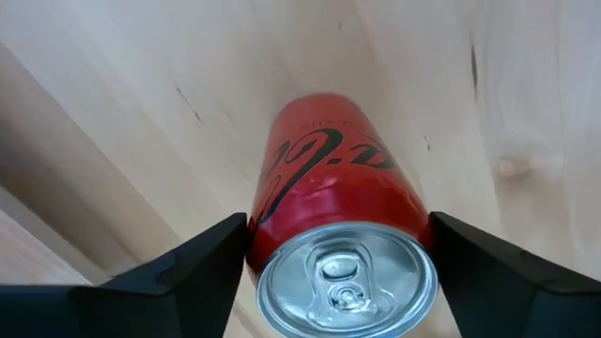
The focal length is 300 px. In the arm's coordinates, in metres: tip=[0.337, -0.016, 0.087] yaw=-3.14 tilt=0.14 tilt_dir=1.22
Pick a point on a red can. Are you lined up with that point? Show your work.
Red can: pixel (333, 202)
Where the gripper would land: (331, 224)
Gap right in the picture ~ -0.001 m
Gap up in the picture ~ 0.021 m
Picture right, in the arm's axes = (cos(yaw), sin(yaw)) = (cos(-3.14), sin(-3.14)) = (-1.000, -0.002)
Picture up, in the arm's axes = (-sin(yaw), cos(yaw)) = (0.002, -1.000)
Move = gap right * picture right + gap up * picture up = -0.001 * (-1.000, -0.002) + 0.021 * (0.002, -1.000) = (0.001, -0.021) m
Target = tip + move = (0.337, -0.016) + (0.001, -0.021) = (0.338, -0.037) m
Length of the move = sqrt(0.001**2 + (-0.021)**2) = 0.021 m
Lined up (within 0.02 m)? 0.021 >= 0.02, so no
